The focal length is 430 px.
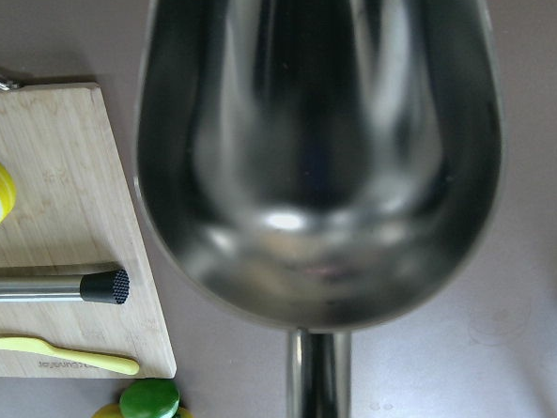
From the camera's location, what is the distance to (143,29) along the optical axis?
0.316m

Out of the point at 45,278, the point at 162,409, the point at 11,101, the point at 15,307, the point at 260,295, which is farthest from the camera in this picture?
the point at 162,409

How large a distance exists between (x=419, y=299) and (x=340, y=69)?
68 mm

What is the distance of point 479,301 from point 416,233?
0.368m

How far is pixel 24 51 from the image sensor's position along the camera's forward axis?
32.8cm

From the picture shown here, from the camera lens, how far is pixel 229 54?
0.411ft

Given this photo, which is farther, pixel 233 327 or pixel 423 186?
pixel 233 327

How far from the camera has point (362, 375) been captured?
494 millimetres

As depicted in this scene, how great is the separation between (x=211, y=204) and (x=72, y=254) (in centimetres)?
33.7

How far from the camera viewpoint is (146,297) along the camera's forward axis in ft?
1.404

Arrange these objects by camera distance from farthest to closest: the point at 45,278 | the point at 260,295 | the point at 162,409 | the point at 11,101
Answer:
1. the point at 162,409
2. the point at 45,278
3. the point at 11,101
4. the point at 260,295

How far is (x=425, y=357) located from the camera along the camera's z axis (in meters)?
0.474

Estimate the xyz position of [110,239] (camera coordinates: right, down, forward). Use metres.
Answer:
(-0.153, 0.027, 0.393)

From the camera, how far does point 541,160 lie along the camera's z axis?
35.1 cm

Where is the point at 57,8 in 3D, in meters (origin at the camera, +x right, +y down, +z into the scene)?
(-0.159, -0.144, 0.312)

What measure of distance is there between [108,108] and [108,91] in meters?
0.014

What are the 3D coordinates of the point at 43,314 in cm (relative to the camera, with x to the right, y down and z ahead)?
(-24.2, 10.8, 44.4)

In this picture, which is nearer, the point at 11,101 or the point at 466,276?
the point at 11,101

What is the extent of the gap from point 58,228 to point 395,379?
39.1cm

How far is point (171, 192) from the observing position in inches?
4.59

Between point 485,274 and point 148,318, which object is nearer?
point 485,274

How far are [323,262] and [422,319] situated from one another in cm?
37.6

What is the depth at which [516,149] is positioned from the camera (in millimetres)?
348
